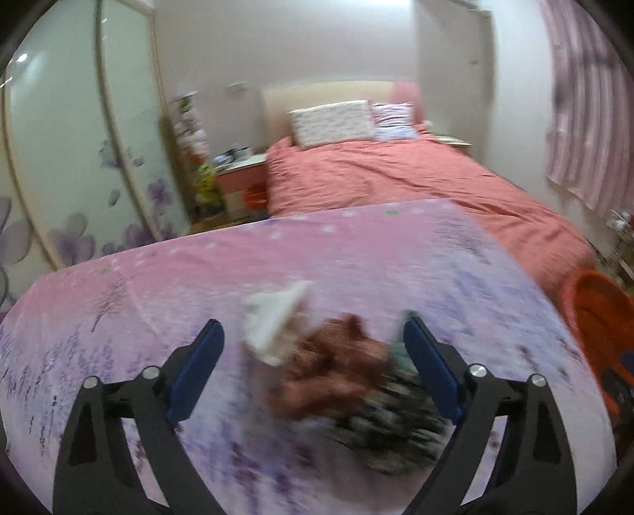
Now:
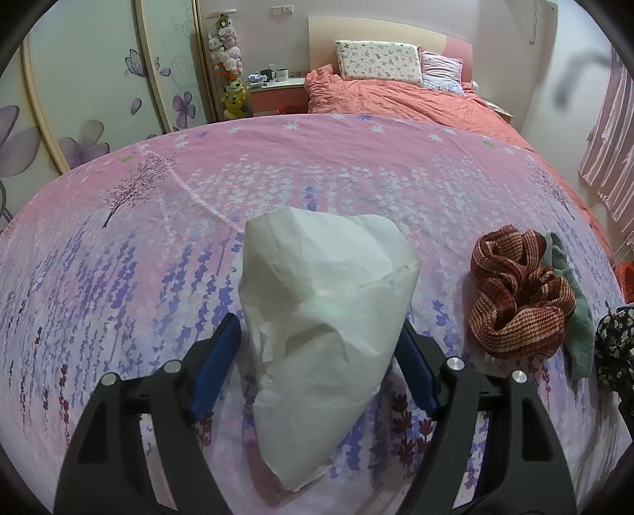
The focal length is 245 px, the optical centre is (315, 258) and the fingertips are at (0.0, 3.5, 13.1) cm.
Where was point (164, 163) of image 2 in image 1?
[127, 282]
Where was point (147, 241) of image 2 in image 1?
[119, 346]
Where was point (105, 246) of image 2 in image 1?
[94, 346]
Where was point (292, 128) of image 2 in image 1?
[211, 248]
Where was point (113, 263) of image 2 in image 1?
[100, 359]
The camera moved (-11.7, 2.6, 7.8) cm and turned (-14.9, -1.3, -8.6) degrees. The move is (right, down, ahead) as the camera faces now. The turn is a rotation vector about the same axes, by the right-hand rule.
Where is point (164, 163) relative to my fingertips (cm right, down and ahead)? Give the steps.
In image 1: (127, 282)
Lens distortion: too large to triangulate
Depth by eye ~ 23.7 cm
Right of the camera ~ -18.2 cm
Down from the camera ~ -11.5 cm
Offset = (right, down, depth) - fingertips = (-18.2, -11.5, 23.7) - (0.0, 3.5, 13.1) = (-18.2, -15.0, 10.6) cm
Is that point where the fingertips would close? no
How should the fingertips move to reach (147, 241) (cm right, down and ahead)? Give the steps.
In image 1: (119, 346)
Lens distortion: too large to triangulate
Depth by eye ~ 16.1 cm
Right of the camera ~ -13.3 cm
Down from the camera ~ -1.4 cm
Offset = (right, down, depth) - fingertips = (-13.3, -1.4, 16.1) - (0.0, 3.5, 13.1) = (-13.3, -4.9, 3.0) cm
Is that point where the fingertips would close? no
